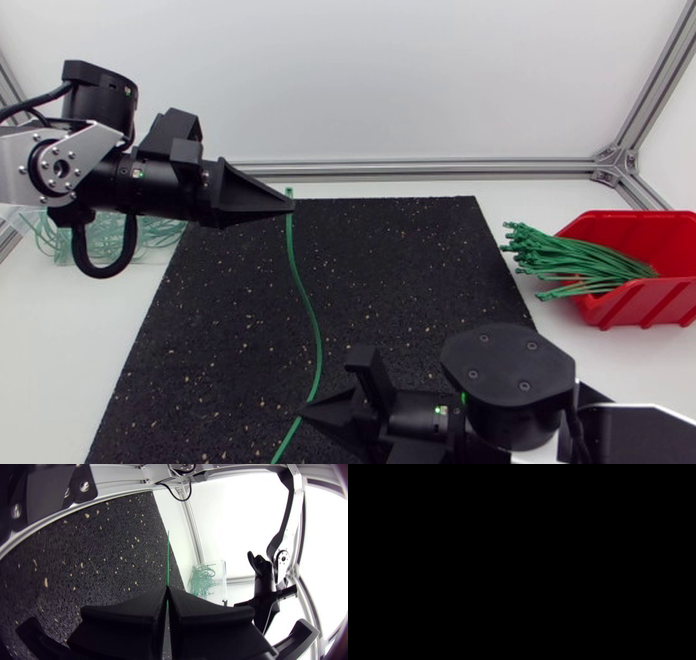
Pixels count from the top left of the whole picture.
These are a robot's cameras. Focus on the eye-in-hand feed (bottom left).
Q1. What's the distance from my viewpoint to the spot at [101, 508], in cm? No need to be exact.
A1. 17

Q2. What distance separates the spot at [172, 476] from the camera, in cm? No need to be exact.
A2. 25

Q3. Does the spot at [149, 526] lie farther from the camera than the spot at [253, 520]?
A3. no

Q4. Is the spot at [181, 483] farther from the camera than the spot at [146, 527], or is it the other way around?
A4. spot at [181, 483]

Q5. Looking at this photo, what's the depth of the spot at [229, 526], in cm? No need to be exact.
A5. 67

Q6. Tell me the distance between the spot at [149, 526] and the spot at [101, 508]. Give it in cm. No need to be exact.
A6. 14

